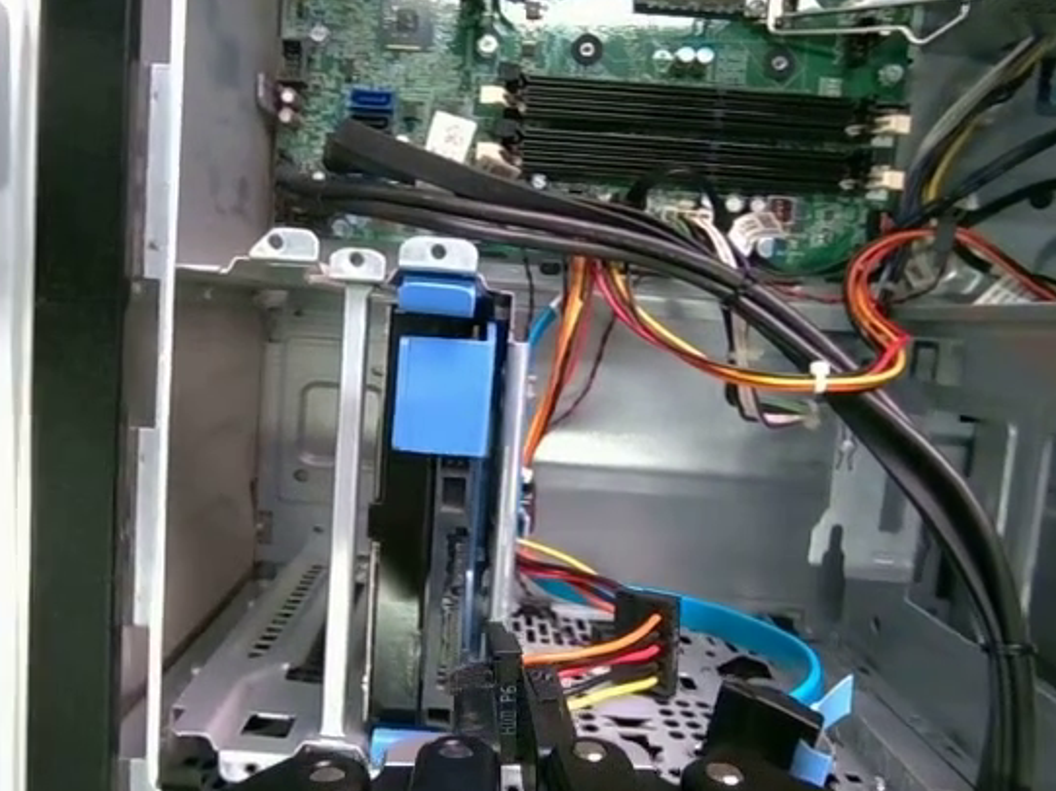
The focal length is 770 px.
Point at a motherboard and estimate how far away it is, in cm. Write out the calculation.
Pixel: (599, 53)
Edges: (284, 50), (899, 106)
Apparent size = sqrt((899 - 284)^2 + (106 - 50)^2) = 618 px
True size: about 23.7 cm
Distance = focal length * true size / apparent size = 770 * 23.7 / 618 = 29.5 cm
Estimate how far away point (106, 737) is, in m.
0.17
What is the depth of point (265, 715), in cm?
19.8
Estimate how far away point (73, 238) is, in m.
0.16
